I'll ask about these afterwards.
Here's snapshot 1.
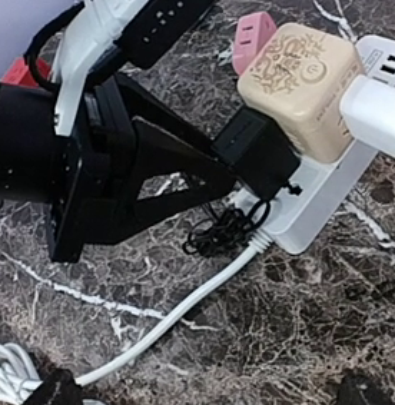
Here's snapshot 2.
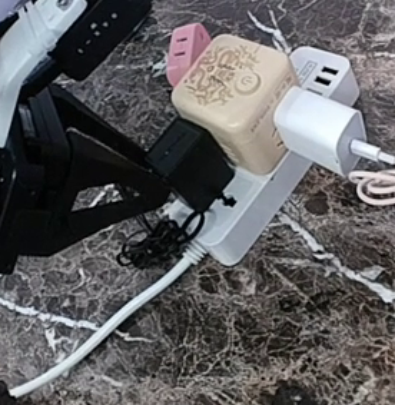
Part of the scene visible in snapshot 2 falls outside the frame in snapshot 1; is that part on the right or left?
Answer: Right.
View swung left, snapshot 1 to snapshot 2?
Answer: No.
